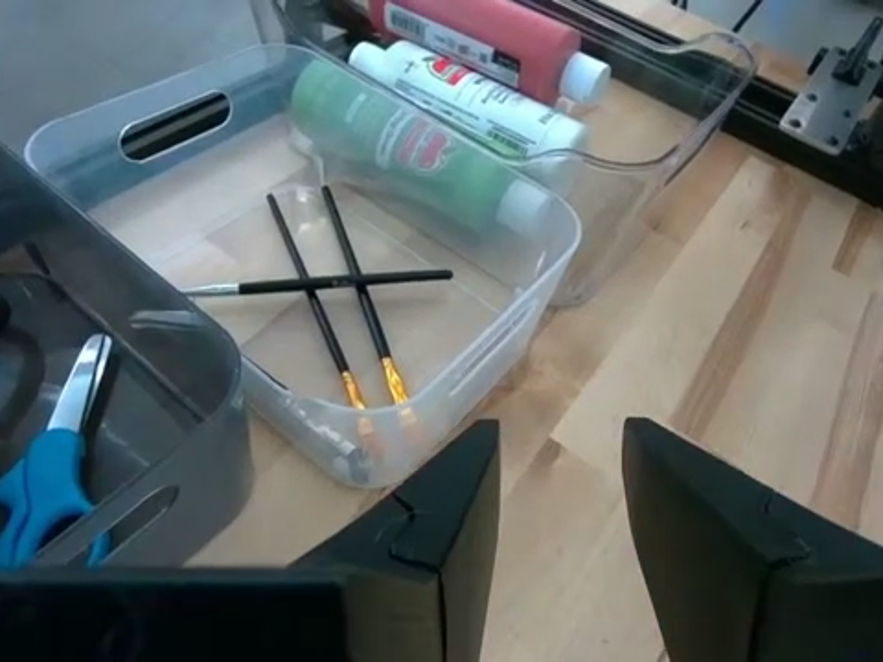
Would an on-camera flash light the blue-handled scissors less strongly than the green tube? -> No
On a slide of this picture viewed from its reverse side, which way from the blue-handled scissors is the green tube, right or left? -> Left
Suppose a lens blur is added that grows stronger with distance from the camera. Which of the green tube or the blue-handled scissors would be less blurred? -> The blue-handled scissors
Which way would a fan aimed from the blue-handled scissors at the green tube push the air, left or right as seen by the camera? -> Right
